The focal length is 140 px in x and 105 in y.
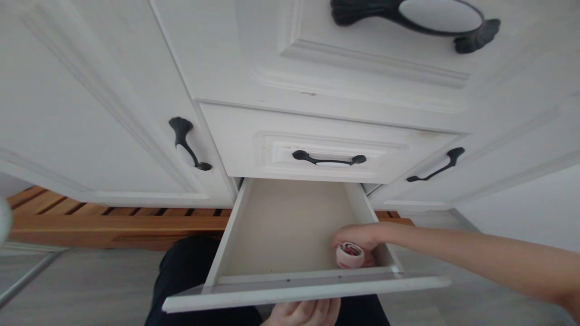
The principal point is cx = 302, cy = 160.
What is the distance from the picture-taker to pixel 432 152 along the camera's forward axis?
269 mm

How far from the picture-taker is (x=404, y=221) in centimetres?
56.9

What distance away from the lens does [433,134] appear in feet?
0.74

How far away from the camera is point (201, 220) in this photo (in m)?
0.47

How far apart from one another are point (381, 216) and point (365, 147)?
1.823 ft

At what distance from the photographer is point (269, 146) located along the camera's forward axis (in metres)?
0.24

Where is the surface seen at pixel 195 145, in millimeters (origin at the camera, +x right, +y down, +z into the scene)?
(-174, -32, 228)

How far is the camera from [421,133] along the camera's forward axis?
0.22 meters

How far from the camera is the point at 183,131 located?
18.7 cm

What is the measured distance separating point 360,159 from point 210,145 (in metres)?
0.26

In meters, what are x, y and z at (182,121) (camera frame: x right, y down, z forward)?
(-0.155, -0.067, 0.183)

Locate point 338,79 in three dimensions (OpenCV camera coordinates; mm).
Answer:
(38, -112, 146)

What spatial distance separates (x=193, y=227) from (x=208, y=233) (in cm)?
5.4

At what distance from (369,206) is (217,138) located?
1.421 ft

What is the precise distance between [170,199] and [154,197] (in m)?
0.04

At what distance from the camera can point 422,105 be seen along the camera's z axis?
173 millimetres

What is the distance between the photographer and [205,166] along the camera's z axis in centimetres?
26.6
